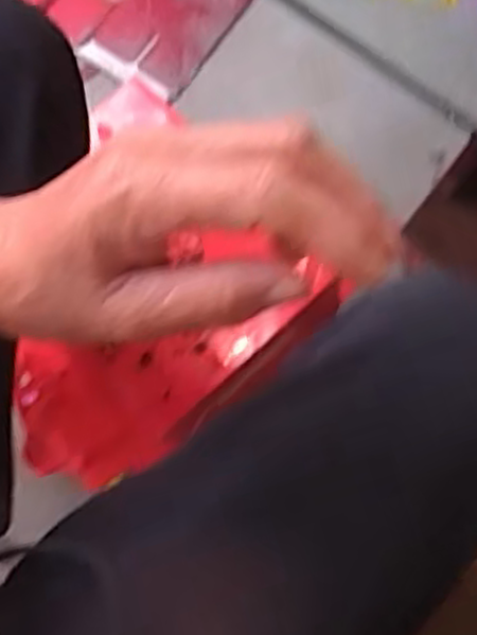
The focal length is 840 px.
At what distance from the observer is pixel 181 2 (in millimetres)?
942

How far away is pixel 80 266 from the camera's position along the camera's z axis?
0.843 ft

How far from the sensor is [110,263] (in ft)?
0.835

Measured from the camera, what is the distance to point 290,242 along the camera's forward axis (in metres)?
0.242

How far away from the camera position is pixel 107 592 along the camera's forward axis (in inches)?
15.32

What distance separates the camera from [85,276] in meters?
0.259

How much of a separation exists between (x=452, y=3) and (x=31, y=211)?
9.67 inches

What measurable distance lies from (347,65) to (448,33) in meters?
0.559

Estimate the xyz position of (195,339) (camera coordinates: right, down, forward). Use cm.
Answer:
(-3.3, 1.6, 64.0)

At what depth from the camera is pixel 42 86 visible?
1.493 feet

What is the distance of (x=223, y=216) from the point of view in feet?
0.791

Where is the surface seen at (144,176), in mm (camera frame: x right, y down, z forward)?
(-28, -42, 244)

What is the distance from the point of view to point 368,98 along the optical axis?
960 mm

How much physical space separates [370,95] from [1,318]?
761 millimetres

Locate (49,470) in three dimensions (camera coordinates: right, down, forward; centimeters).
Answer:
(-16.4, 13.0, 73.5)
